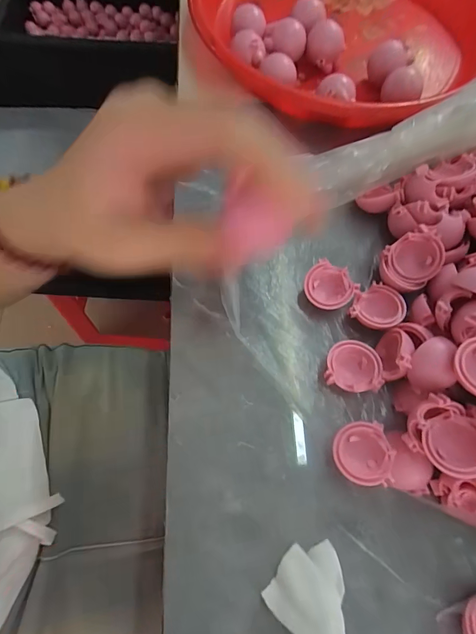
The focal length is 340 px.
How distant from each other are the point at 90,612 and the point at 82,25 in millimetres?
1080

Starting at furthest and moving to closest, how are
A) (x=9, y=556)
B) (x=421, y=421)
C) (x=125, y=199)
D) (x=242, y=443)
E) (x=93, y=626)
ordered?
(x=93, y=626), (x=9, y=556), (x=242, y=443), (x=421, y=421), (x=125, y=199)

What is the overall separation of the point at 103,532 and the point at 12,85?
27.89 inches

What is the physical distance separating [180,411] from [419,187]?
19.9cm

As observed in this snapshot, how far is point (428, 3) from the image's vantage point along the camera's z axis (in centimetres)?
31.1

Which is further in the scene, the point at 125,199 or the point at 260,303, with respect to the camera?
the point at 260,303

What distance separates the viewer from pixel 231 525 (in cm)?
17.4

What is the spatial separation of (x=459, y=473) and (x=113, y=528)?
0.283 m

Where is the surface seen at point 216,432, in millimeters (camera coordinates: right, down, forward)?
(-12, 63, 189)

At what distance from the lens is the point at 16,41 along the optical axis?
552 millimetres

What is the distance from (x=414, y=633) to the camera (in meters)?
0.160

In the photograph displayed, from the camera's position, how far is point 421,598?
0.166m

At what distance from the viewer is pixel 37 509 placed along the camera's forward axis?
267 mm

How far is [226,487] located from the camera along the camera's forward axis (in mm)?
180

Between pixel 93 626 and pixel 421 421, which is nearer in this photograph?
pixel 421 421

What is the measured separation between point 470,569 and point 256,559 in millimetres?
105

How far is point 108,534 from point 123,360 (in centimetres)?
16.5

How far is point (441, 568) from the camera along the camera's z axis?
17.0 cm

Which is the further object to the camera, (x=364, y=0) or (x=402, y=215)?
(x=364, y=0)

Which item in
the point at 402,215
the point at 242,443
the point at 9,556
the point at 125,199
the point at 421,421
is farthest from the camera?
the point at 9,556

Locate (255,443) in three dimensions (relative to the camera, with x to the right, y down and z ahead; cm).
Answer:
(0.9, 6.9, 18.8)

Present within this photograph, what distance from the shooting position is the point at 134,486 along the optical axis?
317 millimetres

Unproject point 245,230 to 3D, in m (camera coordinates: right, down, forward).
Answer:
(0.003, -0.034, 0.136)
